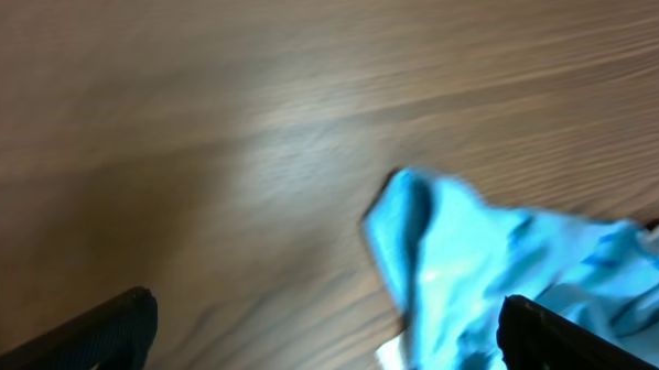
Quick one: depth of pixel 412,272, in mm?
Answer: Approximately 216 mm.
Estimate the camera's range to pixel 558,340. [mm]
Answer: Maybe 72 mm.
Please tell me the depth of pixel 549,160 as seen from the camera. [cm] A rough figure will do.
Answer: Estimated at 25 cm.
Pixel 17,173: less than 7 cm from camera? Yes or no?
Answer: no
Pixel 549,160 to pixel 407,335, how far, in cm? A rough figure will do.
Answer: Looks like 16 cm.
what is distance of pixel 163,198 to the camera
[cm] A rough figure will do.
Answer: It's roughly 19 cm from the lens.
